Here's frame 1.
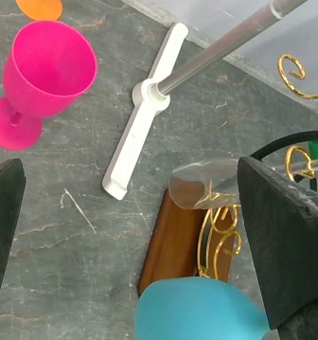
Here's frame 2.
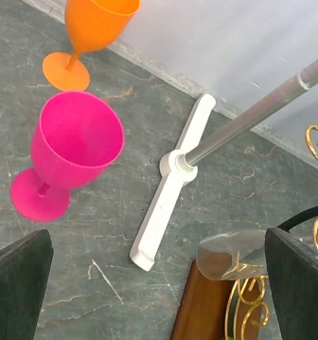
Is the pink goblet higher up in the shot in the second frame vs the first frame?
No.
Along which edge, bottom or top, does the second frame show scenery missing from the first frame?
Top.
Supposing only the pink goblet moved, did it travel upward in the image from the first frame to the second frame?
No.
